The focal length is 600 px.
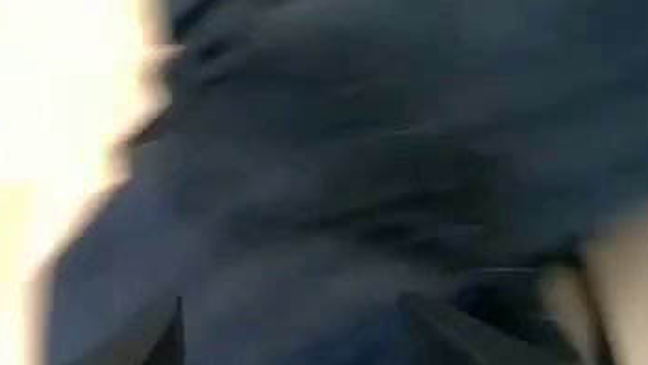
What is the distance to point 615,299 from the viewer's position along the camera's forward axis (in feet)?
0.773

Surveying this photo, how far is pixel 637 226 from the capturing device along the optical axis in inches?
9.68

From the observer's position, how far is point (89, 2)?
0.366m

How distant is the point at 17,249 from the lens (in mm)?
293

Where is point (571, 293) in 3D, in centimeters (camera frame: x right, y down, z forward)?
(9.1, 4.2, 23.8)

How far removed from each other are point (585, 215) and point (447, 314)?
0.119 meters

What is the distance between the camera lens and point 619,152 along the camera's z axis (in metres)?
0.201

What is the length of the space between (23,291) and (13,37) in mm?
179

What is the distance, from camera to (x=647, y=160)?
0.203 metres

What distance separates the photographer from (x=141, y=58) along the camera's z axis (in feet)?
1.103

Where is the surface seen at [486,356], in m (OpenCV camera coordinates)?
(0.021, 0.023, 0.081)

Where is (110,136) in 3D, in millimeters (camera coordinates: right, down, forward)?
(-116, -25, 314)

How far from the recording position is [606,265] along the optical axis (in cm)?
24.1

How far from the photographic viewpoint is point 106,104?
32.5 cm

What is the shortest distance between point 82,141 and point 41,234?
2.21 inches

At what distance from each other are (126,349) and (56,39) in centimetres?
33.4
